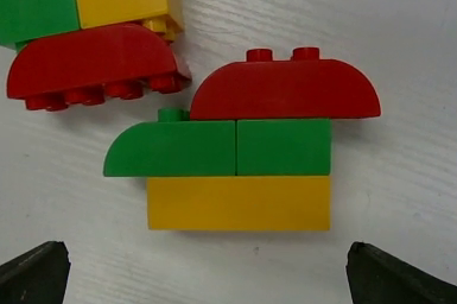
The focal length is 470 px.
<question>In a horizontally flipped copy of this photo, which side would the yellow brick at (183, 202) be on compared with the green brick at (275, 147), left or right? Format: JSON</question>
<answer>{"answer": "right"}</answer>
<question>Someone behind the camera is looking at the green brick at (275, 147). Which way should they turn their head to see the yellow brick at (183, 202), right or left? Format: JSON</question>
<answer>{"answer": "left"}</answer>
